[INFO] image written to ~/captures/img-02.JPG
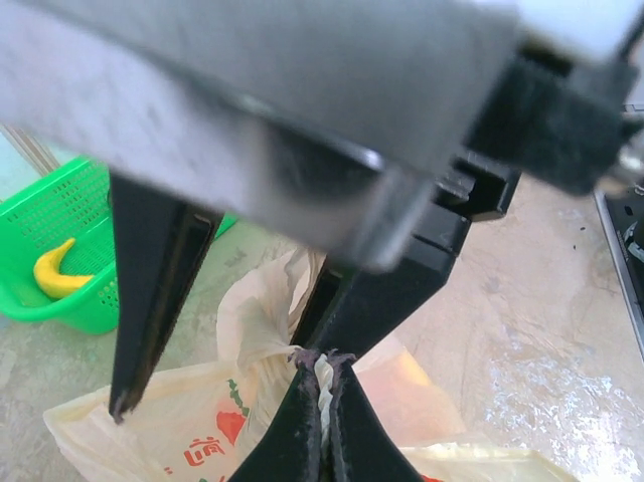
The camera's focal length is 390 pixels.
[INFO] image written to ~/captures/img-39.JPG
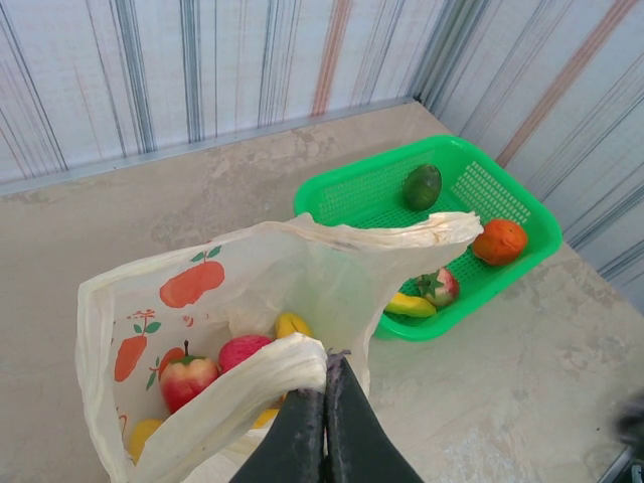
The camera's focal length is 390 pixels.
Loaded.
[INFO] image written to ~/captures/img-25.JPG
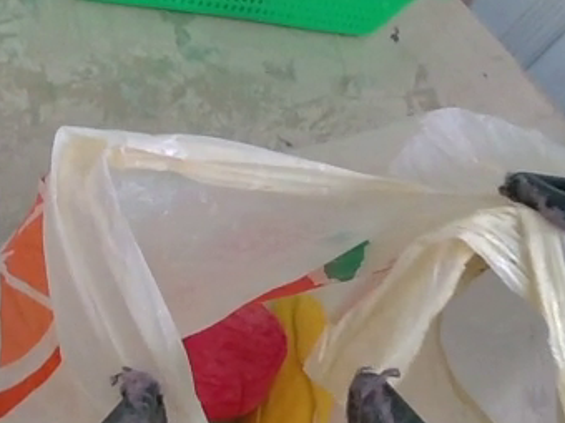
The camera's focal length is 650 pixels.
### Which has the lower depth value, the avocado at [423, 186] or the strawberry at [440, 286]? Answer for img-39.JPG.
The nearer one is the strawberry.

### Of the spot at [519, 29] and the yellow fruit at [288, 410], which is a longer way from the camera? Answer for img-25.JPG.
The spot at [519, 29] is the more distant one.

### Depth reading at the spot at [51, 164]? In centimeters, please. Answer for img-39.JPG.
Around 59.3 cm.

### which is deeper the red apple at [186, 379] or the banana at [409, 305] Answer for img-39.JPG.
I'd go with the banana.

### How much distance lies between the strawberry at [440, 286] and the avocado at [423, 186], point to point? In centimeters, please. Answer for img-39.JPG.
Somewhere around 18.2 cm.

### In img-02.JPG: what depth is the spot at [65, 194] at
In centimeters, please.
About 56.4 cm from the camera.

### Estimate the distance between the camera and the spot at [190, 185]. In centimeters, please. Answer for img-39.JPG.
Looks like 62.1 cm.

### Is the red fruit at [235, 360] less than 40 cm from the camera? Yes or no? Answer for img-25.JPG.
Yes.

